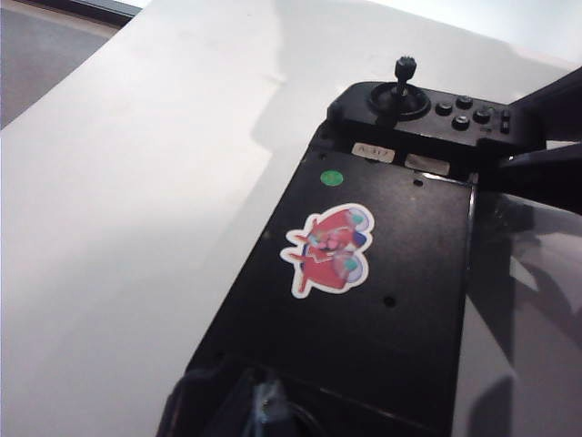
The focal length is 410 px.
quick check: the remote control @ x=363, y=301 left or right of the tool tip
right
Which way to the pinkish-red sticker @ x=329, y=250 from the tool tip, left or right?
right
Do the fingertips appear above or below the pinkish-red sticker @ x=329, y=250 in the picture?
below
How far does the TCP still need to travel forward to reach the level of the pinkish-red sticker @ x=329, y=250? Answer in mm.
71mm
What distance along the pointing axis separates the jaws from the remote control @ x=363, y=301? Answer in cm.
5.0cm
